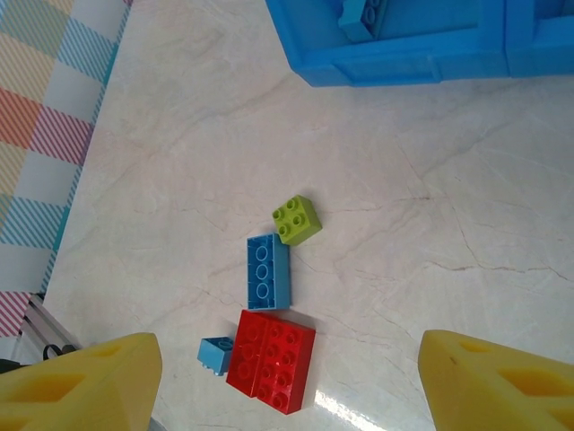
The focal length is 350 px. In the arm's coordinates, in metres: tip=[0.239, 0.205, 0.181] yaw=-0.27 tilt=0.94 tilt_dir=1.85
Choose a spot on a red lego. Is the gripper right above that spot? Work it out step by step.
Red lego: at (278, 381)
Going straight down, the gripper lands at: (445, 334)
Gap right in the picture: about -0.122 m
Gap up in the picture: about -0.034 m
Picture right, in the arm's axes = (cos(yaw), sin(yaw)) = (cos(-0.27), sin(-0.27)) = (0.964, -0.267)
Picture up, in the arm's axes = (-sin(yaw), cos(yaw)) = (0.267, 0.964)
Move = gap right * picture right + gap up * picture up = -0.122 * (0.964, -0.267) + (-0.034) * (0.267, 0.964) = (-0.127, 0.000) m
New position = tip + move = (0.239, 0.205) + (-0.127, 0.000) = (0.112, 0.205) m
Distance to move = sqrt((-0.127)^2 + 0.000^2) = 0.127 m
Lined up (within 0.02 m)? 0.127 >= 0.02, so no
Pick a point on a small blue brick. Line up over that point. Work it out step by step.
Small blue brick: at (213, 355)
Going straight down, the gripper lands at: (445, 334)
Gap right in the picture: about -0.184 m
Gap up in the picture: about -0.017 m
Picture right, in the arm's axes = (cos(yaw), sin(yaw)) = (cos(-0.27), sin(-0.27)) = (0.964, -0.267)
Picture up, in the arm's axes = (-sin(yaw), cos(yaw)) = (0.267, 0.964)
Move = gap right * picture right + gap up * picture up = -0.184 * (0.964, -0.267) + (-0.017) * (0.267, 0.964) = (-0.182, 0.033) m
New position = tip + move = (0.239, 0.205) + (-0.182, 0.033) = (0.057, 0.238) m
Distance to move = sqrt((-0.182)^2 + 0.033^2) = 0.185 m
Lined up already (within 0.02 m)? 0.185 >= 0.02, so no
